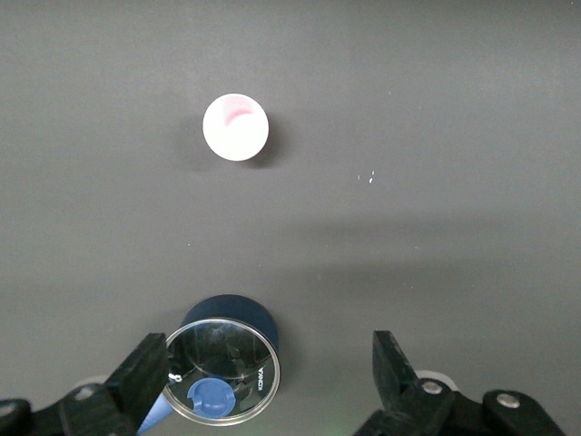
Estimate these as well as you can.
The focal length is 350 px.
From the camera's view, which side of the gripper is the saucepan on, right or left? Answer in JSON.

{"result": "left"}

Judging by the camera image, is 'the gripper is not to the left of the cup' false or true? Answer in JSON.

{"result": "true"}

